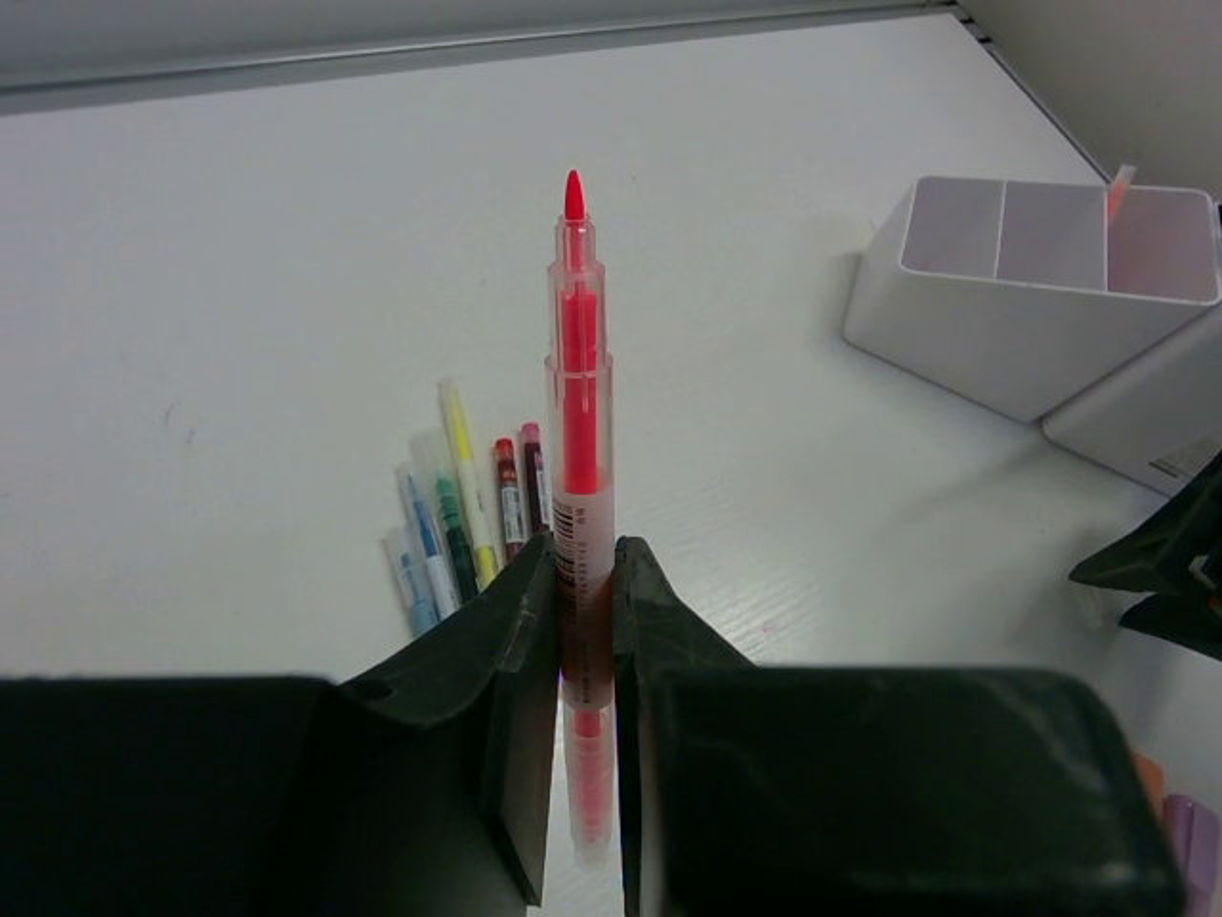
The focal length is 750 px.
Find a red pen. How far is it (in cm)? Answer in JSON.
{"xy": [579, 363], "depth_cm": 10.5}
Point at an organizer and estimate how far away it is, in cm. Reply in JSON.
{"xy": [1003, 291], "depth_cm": 40.7}
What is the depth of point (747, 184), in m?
0.530
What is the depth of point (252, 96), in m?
0.463
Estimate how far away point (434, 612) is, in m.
0.341
